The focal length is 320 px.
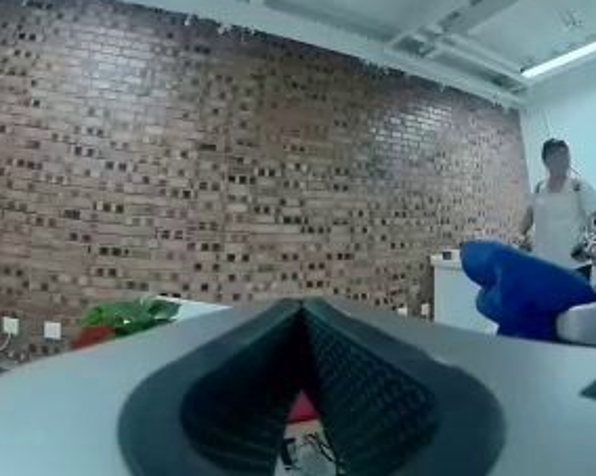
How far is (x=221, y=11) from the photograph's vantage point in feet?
6.601

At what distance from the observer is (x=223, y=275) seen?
7.010 feet

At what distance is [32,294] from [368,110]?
9.302 ft

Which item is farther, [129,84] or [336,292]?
[336,292]

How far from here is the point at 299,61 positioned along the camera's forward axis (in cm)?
230.3

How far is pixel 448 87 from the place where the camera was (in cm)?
306.0

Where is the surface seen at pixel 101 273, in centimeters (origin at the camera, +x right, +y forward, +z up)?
(-117.6, 183.0, -27.0)

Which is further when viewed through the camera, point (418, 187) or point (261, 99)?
point (418, 187)

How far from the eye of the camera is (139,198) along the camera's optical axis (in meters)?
1.892

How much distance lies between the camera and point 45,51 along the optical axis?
154.3 centimetres

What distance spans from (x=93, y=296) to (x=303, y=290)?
137.9 centimetres

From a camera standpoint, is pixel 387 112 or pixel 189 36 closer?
pixel 189 36

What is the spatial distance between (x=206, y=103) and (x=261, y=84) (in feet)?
1.497

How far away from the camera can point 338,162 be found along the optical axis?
247.8 cm

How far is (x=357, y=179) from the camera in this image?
2555mm

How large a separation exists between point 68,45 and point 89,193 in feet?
3.428

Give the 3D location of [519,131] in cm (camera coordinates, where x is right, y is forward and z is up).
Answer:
(306.7, 368.6, 129.0)

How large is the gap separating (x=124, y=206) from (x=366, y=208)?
179.1 centimetres

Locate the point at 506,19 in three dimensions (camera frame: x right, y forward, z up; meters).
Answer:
(2.163, 2.337, 2.047)

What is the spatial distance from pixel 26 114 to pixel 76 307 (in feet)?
4.073

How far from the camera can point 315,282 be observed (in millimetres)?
2423
